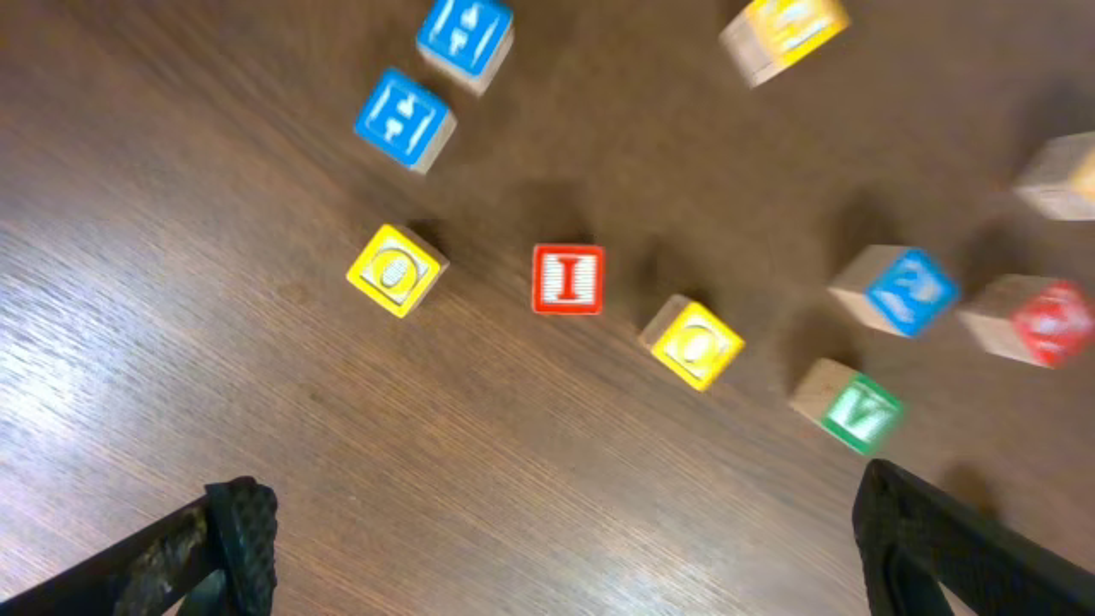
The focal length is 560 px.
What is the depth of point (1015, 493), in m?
0.299
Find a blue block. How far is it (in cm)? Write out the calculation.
Pixel: (914, 291)
Endpoints: (887, 319), (938, 268)
Size in pixels = sqrt((938 - 887)^2 + (319 - 268)^2) = 72 px
Physical size ≈ 3.2 cm
Depth = focal length * physical size / size in pixels = 560 * 3.2 / 72 = 24.9 cm
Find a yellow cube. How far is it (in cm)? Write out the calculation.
Pixel: (690, 341)
Endpoints: (669, 366), (713, 315)
Size in pixels = sqrt((713 - 669)^2 + (366 - 315)^2) = 67 px
Physical size ≈ 3.0 cm
Depth = focal length * physical size / size in pixels = 560 * 3.0 / 67 = 25.1 cm
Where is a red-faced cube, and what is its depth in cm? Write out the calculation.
Pixel: (568, 266)
Endpoints: (534, 279), (603, 279)
Size in pixels = 603 - 534 = 69 px
Physical size ≈ 3.0 cm
Depth = focal length * physical size / size in pixels = 560 * 3.0 / 69 = 24.3 cm
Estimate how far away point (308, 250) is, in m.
0.270
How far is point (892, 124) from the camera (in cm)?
27.1
